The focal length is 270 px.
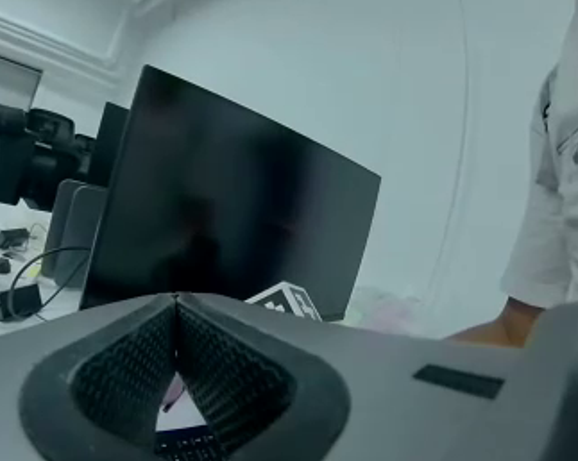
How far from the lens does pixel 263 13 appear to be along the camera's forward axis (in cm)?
157.9

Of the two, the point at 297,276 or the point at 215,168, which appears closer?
the point at 215,168

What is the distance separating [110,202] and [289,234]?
31.3cm

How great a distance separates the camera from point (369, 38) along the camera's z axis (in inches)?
47.65

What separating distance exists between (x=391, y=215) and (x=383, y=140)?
0.320m

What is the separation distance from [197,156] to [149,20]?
3.698m

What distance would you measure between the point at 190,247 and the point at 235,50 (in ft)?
6.286

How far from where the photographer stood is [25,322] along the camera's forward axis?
1.066 ft

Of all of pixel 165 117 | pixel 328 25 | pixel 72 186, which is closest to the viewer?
pixel 165 117

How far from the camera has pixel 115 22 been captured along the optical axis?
2167 millimetres

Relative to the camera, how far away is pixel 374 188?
70.3cm

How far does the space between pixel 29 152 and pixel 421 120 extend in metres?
1.938

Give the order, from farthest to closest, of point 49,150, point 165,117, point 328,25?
1. point 328,25
2. point 49,150
3. point 165,117

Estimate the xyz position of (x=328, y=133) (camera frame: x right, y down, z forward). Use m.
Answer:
(0.213, -0.467, 1.344)

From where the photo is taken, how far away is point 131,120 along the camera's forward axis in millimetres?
263

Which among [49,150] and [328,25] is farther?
[328,25]

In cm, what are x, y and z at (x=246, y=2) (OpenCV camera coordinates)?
(-19.0, -177.0, 167.7)

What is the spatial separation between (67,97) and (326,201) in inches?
139.18

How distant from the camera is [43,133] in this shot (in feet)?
3.342

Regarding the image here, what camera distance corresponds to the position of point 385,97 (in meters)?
1.188

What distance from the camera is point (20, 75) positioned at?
1724 millimetres

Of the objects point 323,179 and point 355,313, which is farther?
point 355,313

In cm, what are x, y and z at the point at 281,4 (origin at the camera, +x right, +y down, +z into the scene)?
(8.0, -149.6, 149.5)
